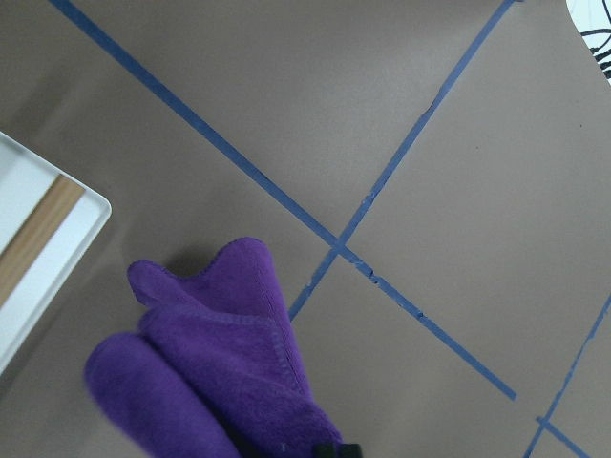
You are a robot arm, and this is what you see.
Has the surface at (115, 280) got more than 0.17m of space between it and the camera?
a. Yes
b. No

a

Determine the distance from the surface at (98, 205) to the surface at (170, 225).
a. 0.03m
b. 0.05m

b

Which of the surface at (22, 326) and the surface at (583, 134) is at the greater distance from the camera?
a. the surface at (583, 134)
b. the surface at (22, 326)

a

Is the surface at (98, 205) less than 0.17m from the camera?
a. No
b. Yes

a

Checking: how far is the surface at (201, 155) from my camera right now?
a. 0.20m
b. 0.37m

b

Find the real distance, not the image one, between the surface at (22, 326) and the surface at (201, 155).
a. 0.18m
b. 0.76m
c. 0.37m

a

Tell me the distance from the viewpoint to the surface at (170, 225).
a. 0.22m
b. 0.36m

b

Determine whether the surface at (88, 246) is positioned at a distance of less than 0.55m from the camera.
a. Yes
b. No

a

